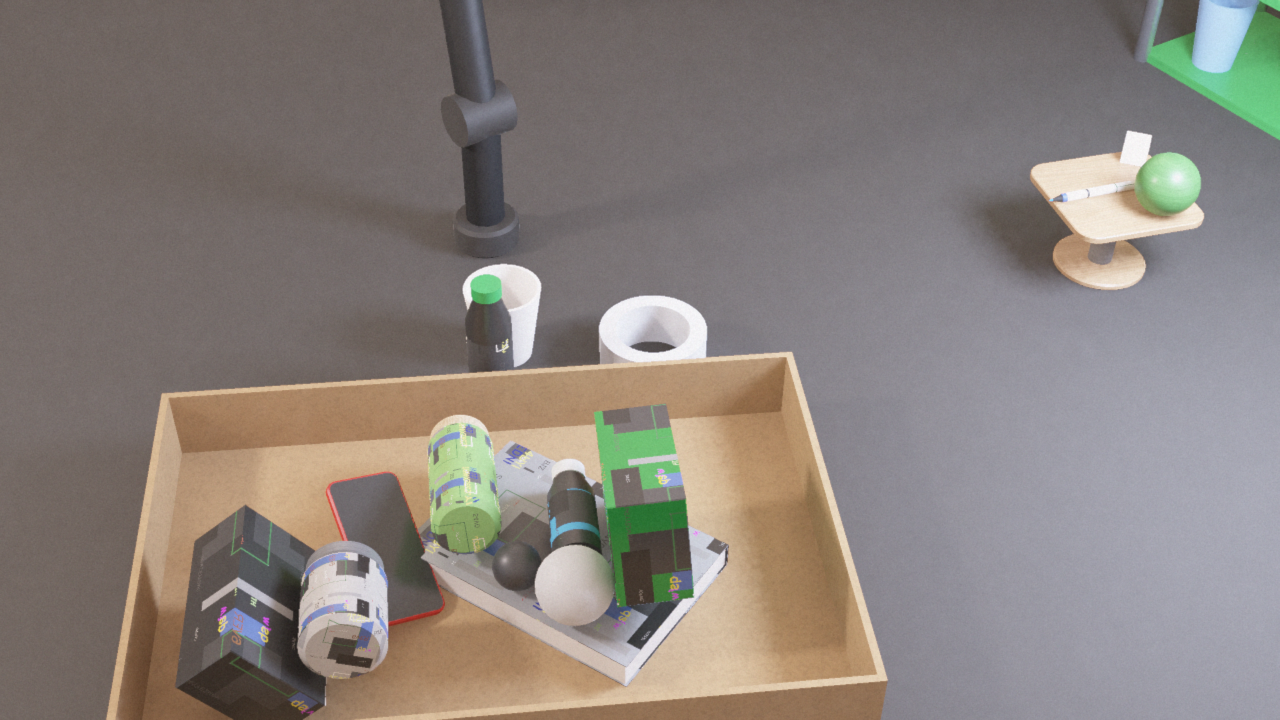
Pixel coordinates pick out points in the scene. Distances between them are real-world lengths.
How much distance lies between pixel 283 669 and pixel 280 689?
15mm

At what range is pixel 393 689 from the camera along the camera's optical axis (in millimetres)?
1314

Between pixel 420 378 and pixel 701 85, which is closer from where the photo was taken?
pixel 420 378

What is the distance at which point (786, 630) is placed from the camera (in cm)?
136.7

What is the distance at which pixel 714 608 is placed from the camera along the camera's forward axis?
138.5cm

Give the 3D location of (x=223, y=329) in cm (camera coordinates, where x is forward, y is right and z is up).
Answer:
(167.2, -44.0, 3.2)

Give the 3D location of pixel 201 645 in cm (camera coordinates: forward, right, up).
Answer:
(122.9, -34.1, -22.2)

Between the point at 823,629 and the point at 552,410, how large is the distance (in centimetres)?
35.3

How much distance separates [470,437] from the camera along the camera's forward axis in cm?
142.9

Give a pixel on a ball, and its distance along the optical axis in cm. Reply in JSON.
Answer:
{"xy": [1167, 184], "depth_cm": 163.8}

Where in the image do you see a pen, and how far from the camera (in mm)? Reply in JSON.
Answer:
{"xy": [1094, 191], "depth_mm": 1703}

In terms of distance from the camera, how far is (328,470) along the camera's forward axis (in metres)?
1.509

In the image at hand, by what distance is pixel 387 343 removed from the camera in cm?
165.8

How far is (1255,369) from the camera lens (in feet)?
5.390

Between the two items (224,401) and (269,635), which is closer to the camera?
(269,635)

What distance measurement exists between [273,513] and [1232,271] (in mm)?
1076

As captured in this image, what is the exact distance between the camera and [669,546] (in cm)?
127.8

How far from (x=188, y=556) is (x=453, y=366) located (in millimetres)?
343

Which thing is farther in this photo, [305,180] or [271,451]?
[305,180]
